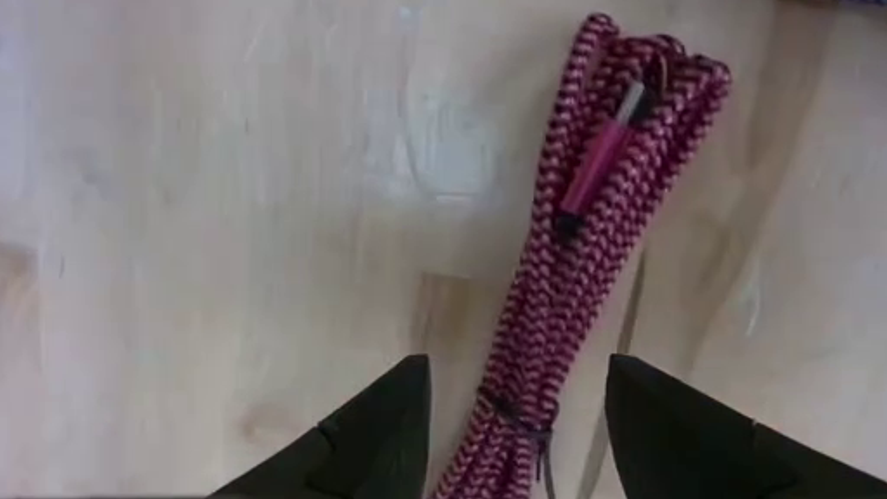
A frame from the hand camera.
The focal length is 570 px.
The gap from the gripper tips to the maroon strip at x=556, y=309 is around 0.016 m.
